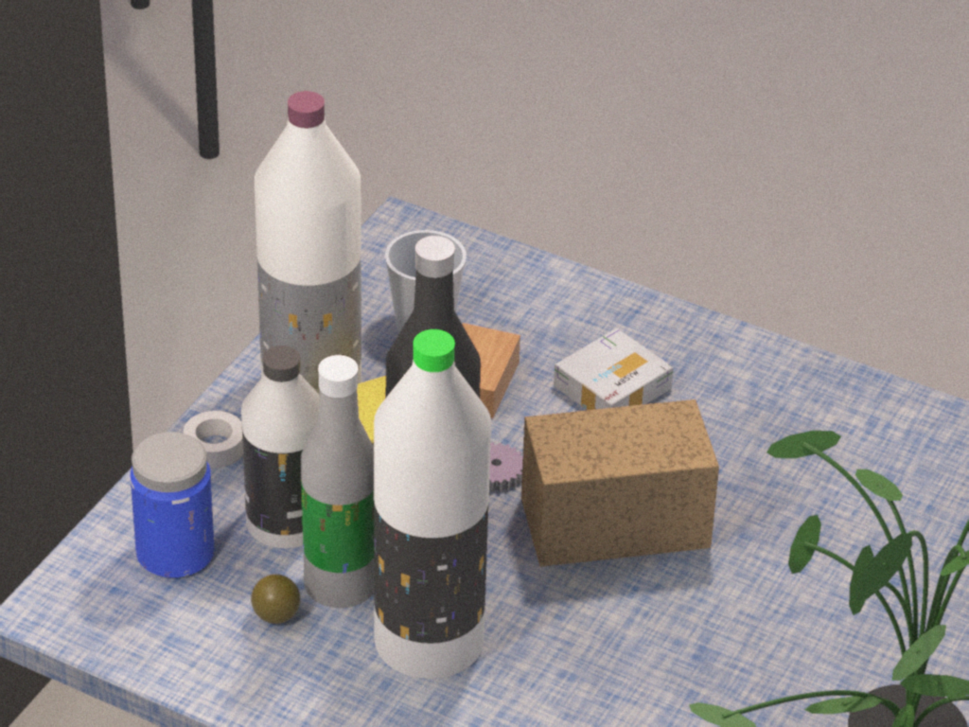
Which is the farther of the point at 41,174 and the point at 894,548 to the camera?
the point at 41,174

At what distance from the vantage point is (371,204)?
3.90 meters

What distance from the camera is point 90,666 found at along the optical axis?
2317mm

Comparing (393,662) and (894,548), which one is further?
(393,662)

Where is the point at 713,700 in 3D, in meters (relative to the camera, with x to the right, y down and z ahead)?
(0.181, 0.265, 2.306)

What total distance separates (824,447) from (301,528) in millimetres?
515

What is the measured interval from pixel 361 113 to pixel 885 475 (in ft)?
5.57

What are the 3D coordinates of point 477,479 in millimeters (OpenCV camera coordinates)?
(-5, 87, 2198)

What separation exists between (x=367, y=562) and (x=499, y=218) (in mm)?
1581

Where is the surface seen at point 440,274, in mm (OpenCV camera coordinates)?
(-34, -68, 2246)

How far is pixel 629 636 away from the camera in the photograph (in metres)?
2.36

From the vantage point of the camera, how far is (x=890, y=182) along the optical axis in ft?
13.03

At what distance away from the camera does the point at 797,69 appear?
416.8 centimetres

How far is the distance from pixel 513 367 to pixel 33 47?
1.876 ft

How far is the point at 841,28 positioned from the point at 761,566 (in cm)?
196.3

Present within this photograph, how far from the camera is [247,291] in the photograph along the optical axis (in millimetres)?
3762

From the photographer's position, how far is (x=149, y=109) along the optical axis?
13.313 ft

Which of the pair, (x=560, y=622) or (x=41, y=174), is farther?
(x=41, y=174)

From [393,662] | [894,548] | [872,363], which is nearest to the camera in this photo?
[894,548]

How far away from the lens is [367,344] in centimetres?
262.4

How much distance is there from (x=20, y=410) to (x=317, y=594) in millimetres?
707

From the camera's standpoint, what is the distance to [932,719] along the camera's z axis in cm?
218.5

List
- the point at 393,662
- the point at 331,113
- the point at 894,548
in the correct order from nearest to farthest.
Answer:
the point at 894,548 → the point at 393,662 → the point at 331,113
